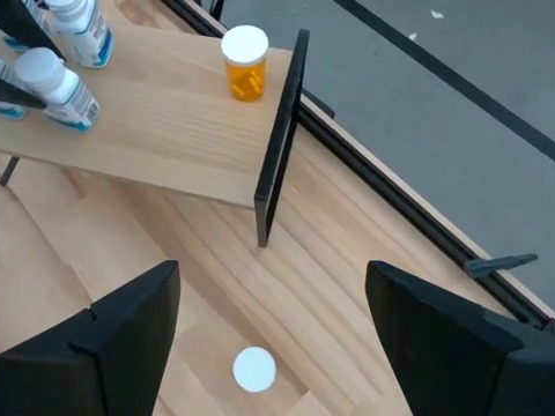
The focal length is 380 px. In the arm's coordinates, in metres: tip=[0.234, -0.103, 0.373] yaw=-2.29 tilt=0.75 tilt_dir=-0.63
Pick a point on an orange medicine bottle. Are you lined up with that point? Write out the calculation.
Orange medicine bottle: at (243, 44)
Going straight down, the gripper lands at: (275, 340)
Error right in the picture ≈ -0.024 m
Error up in the picture ≈ 0.253 m
Picture right, in the arm's axes = (cos(yaw), sin(yaw)) = (cos(-2.29), sin(-2.29)) = (-0.659, -0.752)
Picture up, in the arm's axes = (-sin(yaw), cos(yaw)) = (0.752, -0.659)
Move = error right × picture right + error up × picture up = -0.024 × (-0.659, -0.752) + 0.253 × (0.752, -0.659) = (0.206, -0.149) m
Goal = tip + move = (0.234, -0.103) + (0.206, -0.149) = (0.440, -0.252) m
Length of the move = √(0.206² + (-0.149)²) = 0.254 m
Lined up (within 0.02 m)? 0.254 ≥ 0.02, so no
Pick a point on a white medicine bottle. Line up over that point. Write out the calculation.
White medicine bottle: at (81, 27)
Going straight down, the gripper lands at: (275, 340)
Error right in the picture ≈ -0.188 m
Error up in the picture ≈ 0.291 m
Picture right, in the arm's axes = (cos(yaw), sin(yaw)) = (cos(-2.29), sin(-2.29)) = (-0.659, -0.752)
Picture up, in the arm's axes = (-sin(yaw), cos(yaw)) = (0.752, -0.659)
Move = error right × picture right + error up × picture up = -0.188 × (-0.659, -0.752) + 0.291 × (0.752, -0.659) = (0.343, -0.050) m
Goal = tip + move = (0.234, -0.103) + (0.343, -0.050) = (0.577, -0.153) m
Length of the move = √(0.343² + (-0.050)²) = 0.347 m
Already lined up (within 0.02 m)? 0.347 ≥ 0.02, so no
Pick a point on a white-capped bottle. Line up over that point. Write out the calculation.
White-capped bottle: at (51, 80)
Going straight down, the gripper lands at: (275, 340)
Error right in the picture ≈ -0.197 m
Error up in the picture ≈ 0.211 m
Picture right, in the arm's axes = (cos(yaw), sin(yaw)) = (cos(-2.29), sin(-2.29)) = (-0.659, -0.752)
Picture up, in the arm's axes = (-sin(yaw), cos(yaw)) = (0.752, -0.659)
Move = error right × picture right + error up × picture up = -0.197 × (-0.659, -0.752) + 0.211 × (0.752, -0.659) = (0.288, 0.009) m
Goal = tip + move = (0.234, -0.103) + (0.288, 0.009) = (0.522, -0.094) m
Length of the move = √(0.288² + 0.009²) = 0.288 m
Already lined up (within 0.02 m)? 0.288 ≥ 0.02, so no
